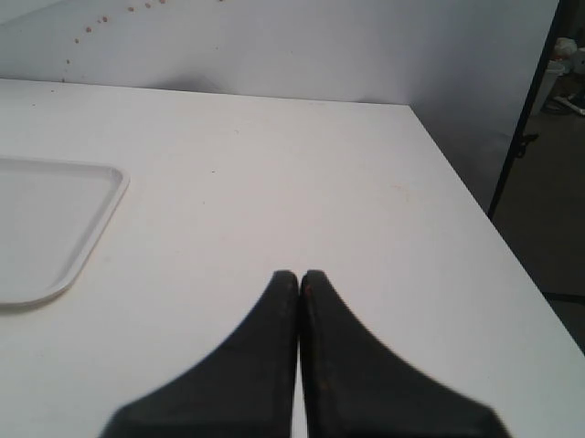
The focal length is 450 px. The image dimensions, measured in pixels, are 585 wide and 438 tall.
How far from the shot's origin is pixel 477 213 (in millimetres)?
485

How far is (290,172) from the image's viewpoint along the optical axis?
0.527 m

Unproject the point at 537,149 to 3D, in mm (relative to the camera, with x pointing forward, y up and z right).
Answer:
(2366, 275, 1280)

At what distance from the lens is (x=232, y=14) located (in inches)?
25.95

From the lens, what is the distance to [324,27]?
0.670 metres

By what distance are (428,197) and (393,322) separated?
0.672 ft

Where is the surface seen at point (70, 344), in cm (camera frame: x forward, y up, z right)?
(30.0, -9.4, -14.6)

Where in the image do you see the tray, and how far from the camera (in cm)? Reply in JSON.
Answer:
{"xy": [92, 229], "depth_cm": 40.4}

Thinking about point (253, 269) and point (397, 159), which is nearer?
point (253, 269)

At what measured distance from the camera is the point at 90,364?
289 millimetres

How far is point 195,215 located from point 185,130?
20.2cm

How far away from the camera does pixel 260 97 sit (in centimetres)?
73.0

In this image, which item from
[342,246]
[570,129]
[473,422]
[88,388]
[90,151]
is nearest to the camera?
[473,422]

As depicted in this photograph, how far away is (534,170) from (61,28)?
6.916 ft

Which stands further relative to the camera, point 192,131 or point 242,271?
point 192,131

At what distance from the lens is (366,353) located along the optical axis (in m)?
0.076

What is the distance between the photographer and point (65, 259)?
14.47 inches

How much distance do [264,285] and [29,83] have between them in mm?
554
